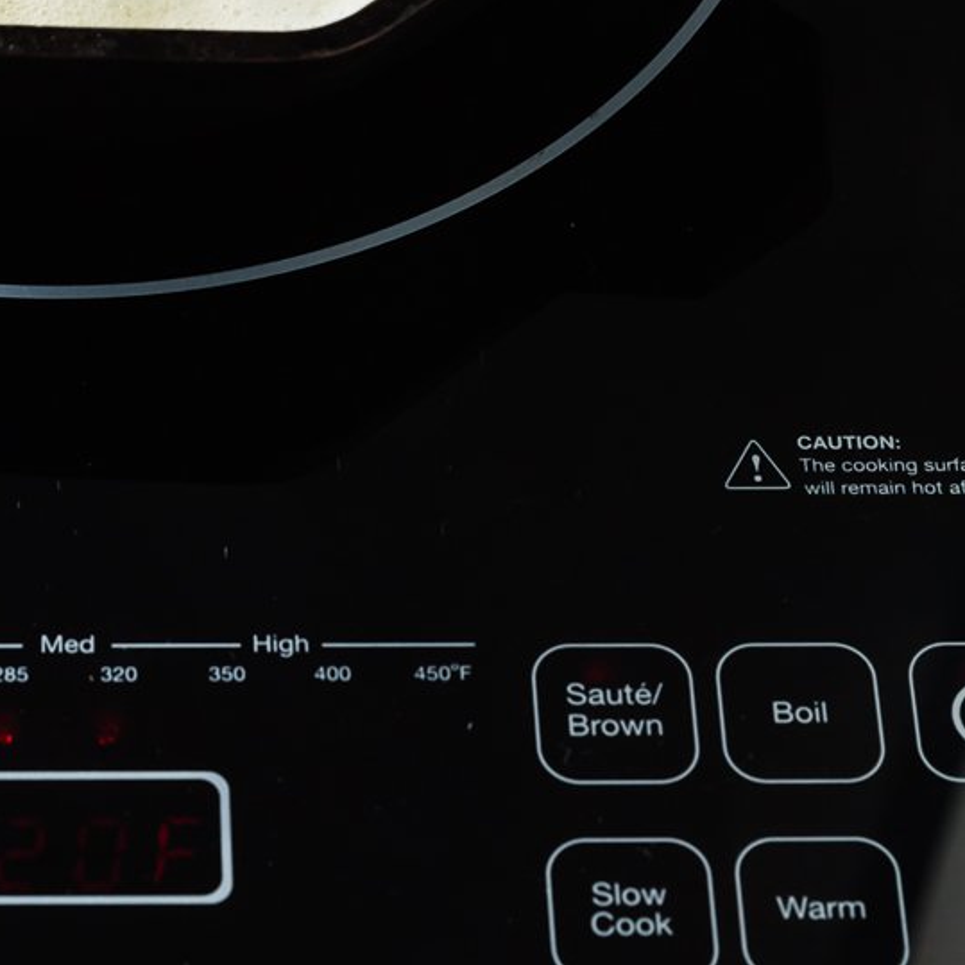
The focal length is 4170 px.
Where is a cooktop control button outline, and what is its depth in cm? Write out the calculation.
Position in the image: (820, 912)
Edge pixels: (736, 883), (908, 940)
Span in the image = sqrt((908 - 736)^2 + (940 - 883)^2) = 181 px
True span: about 2.2 cm
Depth = focal length * true span / span in the image = 4170 * 2.2 / 181 = 50.7 cm
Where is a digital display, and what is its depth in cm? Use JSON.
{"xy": [58, 838], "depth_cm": 50.6}
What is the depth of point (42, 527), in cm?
52.8
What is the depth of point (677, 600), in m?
0.523
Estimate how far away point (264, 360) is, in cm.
54.3
